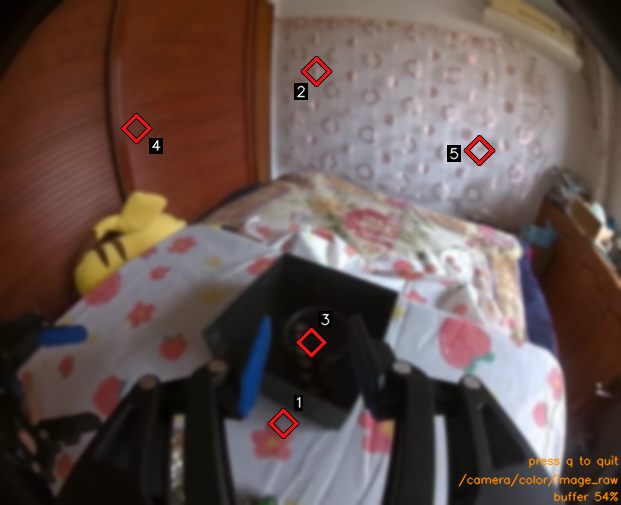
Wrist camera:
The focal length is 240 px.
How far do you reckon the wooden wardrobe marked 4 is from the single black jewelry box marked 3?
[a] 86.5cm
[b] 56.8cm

a

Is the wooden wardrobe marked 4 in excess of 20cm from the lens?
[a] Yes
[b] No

a

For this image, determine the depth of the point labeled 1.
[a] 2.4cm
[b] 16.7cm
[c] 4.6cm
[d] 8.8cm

b

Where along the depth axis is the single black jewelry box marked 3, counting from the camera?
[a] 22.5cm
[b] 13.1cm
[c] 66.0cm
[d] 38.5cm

a

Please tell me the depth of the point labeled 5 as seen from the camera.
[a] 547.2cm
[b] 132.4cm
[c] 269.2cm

b

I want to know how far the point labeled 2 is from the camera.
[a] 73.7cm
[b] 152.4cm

b

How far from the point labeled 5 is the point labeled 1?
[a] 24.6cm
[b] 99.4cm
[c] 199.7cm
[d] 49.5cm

c

